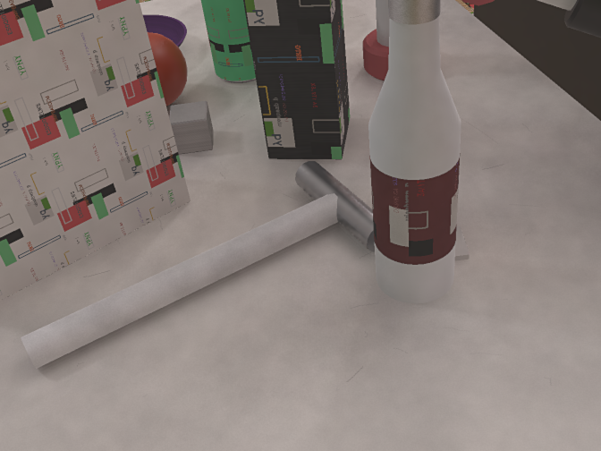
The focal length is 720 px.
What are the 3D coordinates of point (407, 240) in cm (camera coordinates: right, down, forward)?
(7.4, 1.0, 49.6)

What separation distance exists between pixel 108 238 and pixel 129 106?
11.9cm

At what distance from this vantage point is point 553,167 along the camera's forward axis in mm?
642

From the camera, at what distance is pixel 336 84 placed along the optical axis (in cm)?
63.6

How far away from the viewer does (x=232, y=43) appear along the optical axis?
30.80 inches

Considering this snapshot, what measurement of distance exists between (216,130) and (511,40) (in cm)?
57.4

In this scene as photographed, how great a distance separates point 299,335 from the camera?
524 mm

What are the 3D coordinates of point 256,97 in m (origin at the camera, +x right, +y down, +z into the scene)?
(-0.048, -0.139, 0.789)

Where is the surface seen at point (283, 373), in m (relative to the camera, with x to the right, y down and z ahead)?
(-0.012, 0.102, 0.499)

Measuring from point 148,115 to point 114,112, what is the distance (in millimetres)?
30

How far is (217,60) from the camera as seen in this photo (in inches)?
31.75

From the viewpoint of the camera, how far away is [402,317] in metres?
0.526

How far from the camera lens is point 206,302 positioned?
55.9cm

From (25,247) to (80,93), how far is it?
13.1 centimetres

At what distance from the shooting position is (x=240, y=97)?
79.4 centimetres

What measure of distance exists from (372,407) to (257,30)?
327mm

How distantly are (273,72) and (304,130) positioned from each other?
0.063 meters

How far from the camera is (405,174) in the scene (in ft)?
1.509
